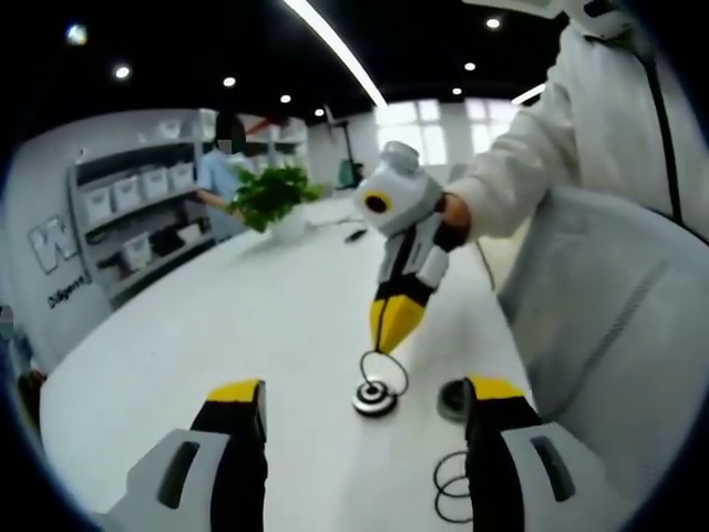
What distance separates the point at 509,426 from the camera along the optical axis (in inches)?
2.30

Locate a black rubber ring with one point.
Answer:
[388, 364]

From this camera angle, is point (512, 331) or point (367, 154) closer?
point (512, 331)

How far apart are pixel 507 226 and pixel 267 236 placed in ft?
3.259

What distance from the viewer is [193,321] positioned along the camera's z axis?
40.4cm

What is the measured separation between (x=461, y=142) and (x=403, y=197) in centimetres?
496.9

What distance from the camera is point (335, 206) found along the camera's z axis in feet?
4.856

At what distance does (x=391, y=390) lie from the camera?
19.9cm

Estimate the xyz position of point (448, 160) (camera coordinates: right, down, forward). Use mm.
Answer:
(1789, -2252, 4161)

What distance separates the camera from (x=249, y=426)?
0.222ft

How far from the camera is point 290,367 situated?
26.9 centimetres

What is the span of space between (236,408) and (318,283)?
40.8 cm

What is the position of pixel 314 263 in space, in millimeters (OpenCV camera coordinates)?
(-116, -21, 595)

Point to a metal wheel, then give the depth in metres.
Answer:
(376, 402), 0.188 metres

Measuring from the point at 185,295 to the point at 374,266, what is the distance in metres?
0.551

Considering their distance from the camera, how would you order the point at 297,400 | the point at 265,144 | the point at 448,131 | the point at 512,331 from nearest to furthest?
1. the point at 297,400
2. the point at 512,331
3. the point at 265,144
4. the point at 448,131

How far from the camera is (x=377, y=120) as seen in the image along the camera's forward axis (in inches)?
165.88

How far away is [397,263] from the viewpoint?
23.3 cm
